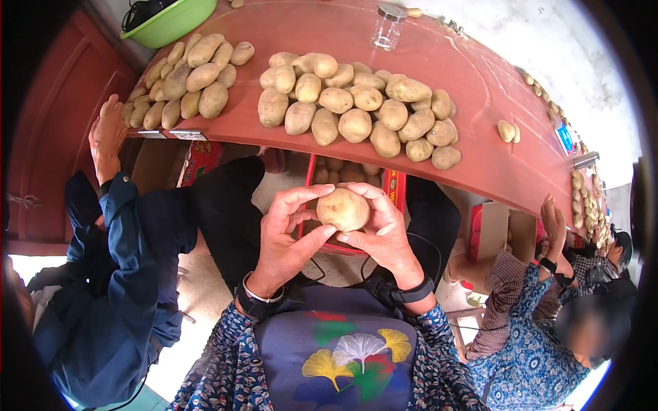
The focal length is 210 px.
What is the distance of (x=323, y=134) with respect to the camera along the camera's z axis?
37.9cm

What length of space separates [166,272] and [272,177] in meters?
0.53

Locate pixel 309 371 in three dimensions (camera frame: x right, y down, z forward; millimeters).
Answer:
(-17, 171, 174)

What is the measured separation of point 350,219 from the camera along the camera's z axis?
23.6 centimetres

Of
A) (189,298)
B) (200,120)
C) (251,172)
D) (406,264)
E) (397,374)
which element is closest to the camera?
(397,374)

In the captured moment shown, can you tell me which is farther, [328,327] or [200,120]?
[200,120]

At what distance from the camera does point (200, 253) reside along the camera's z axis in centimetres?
78.1

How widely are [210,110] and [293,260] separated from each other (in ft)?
1.23

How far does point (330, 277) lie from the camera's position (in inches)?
30.34

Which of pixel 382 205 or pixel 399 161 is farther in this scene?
pixel 399 161

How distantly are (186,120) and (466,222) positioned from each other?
1110 mm

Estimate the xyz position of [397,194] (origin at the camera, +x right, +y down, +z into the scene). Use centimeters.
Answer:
(20.7, -4.3, 58.9)

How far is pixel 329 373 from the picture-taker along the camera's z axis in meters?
0.18

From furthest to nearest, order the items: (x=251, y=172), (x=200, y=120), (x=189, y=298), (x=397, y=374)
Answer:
(x=189, y=298) > (x=251, y=172) > (x=200, y=120) > (x=397, y=374)

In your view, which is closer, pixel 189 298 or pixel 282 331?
pixel 282 331

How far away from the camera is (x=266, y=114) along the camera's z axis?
36.7 centimetres

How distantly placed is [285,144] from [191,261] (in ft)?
2.31

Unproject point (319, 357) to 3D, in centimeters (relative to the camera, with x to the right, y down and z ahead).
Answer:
(-0.7, 16.6, 19.5)

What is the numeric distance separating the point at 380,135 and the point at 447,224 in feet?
0.91

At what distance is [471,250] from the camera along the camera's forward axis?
76.9 cm

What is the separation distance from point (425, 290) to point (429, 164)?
0.889 ft

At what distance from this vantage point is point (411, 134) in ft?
1.16

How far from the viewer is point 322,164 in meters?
0.74
